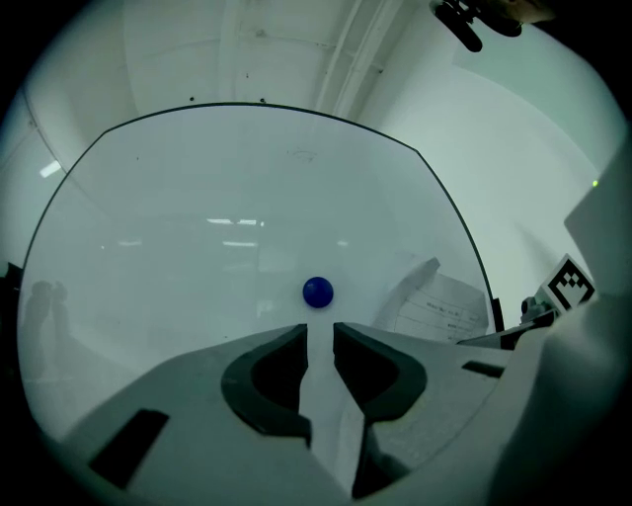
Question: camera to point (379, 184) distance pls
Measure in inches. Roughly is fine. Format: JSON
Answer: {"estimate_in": 10}

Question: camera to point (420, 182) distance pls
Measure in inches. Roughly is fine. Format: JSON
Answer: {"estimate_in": 13}

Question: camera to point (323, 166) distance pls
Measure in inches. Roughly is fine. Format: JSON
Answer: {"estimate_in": 9}

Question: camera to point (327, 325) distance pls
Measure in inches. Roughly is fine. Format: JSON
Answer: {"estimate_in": 5}

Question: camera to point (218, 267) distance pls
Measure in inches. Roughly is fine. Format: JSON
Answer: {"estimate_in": 5}

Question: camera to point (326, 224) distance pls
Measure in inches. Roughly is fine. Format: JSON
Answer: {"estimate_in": 7}

